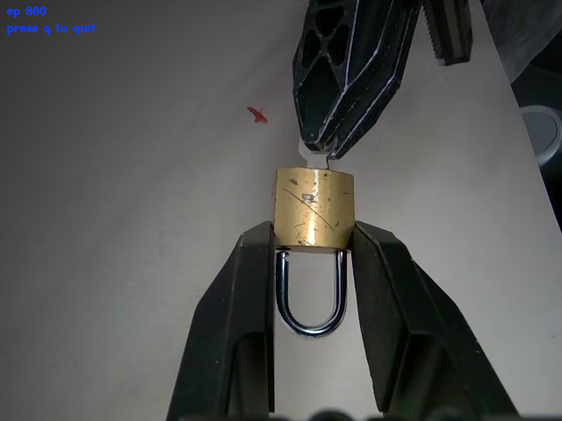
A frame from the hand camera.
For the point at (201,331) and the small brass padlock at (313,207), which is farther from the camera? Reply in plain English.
When the point at (201,331) and the small brass padlock at (313,207) are compared by camera distance, the farther is the small brass padlock at (313,207).

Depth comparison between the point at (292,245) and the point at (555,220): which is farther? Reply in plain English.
Of the point at (292,245) and the point at (555,220), the more remote from the camera is the point at (555,220).

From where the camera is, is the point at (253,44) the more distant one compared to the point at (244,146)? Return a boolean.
True

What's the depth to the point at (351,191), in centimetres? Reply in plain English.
The point at (351,191) sits 10.4 cm from the camera.

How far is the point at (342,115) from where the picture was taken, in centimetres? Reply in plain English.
From where the picture was taken, the point at (342,115) is about 9.6 cm away.

